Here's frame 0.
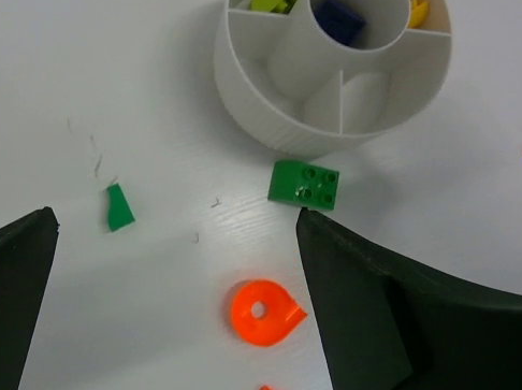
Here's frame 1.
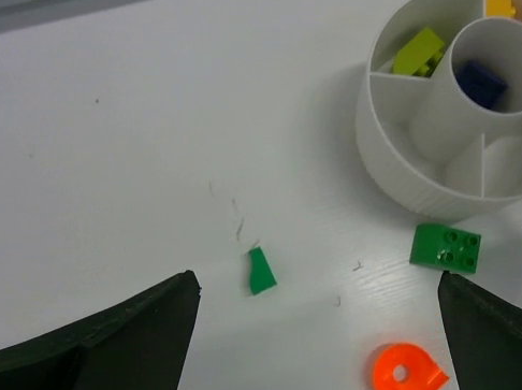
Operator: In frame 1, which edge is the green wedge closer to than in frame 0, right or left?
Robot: right
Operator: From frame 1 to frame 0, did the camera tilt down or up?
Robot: down
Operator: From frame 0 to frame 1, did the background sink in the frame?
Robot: yes
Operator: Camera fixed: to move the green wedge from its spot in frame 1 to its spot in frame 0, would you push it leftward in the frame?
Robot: yes
